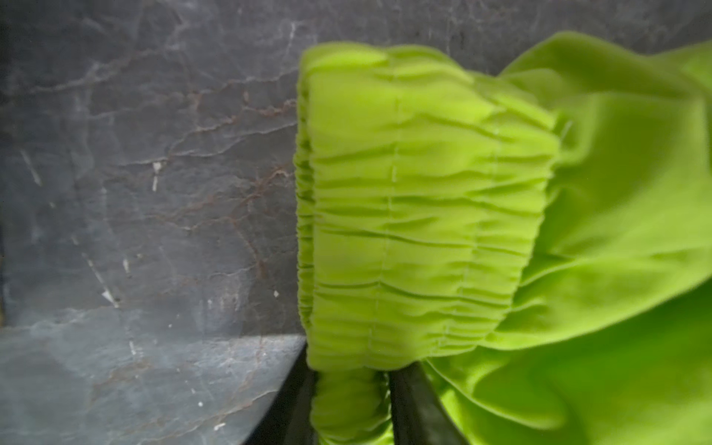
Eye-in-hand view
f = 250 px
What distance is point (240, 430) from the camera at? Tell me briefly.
0.110 metres.

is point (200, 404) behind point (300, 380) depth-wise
Yep

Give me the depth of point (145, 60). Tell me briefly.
Close to 0.068 metres.

